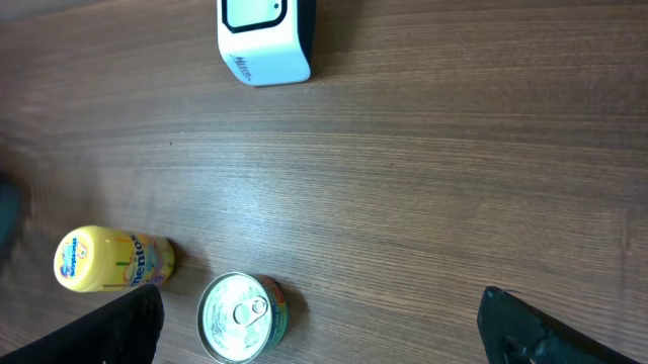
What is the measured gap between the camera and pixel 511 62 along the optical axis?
0.939 ft

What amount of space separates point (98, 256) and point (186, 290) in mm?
94

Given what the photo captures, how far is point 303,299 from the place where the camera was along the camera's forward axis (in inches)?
11.58

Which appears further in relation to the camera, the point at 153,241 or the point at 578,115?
the point at 153,241

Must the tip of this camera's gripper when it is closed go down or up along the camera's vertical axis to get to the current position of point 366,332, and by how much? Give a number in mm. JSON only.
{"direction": "down", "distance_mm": 89}

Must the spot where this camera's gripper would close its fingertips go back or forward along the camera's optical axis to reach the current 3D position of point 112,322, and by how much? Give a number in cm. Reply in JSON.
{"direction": "back", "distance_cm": 2.1}

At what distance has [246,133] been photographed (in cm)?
36.6

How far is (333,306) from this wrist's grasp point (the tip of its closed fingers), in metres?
0.203

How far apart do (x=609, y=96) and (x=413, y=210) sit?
0.174 meters

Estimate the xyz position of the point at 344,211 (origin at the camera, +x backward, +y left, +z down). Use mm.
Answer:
(-302, -22, 28)

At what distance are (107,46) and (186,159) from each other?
0.917ft

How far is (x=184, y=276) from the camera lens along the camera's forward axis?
0.344 meters

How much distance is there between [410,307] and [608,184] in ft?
0.566

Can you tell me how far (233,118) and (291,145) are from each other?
0.282 feet

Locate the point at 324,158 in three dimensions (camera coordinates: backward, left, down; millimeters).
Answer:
(-324, -4, -22)

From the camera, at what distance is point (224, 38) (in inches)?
12.93

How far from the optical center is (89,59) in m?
0.513

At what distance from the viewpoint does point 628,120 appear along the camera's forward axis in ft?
0.803

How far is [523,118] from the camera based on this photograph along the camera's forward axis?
270 millimetres

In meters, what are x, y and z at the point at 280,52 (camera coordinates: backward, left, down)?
(-0.314, 0.038, -0.124)

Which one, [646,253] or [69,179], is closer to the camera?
[646,253]

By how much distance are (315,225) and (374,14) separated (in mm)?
232

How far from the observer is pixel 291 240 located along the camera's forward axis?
1.028 ft

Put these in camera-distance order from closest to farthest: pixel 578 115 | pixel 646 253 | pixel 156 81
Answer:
pixel 646 253 < pixel 578 115 < pixel 156 81

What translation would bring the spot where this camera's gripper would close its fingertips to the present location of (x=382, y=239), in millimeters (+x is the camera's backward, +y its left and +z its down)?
(-189, -53, 15)

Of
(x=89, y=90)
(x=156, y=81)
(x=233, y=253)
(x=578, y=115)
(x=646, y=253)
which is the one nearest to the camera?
(x=646, y=253)

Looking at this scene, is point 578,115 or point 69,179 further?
point 69,179
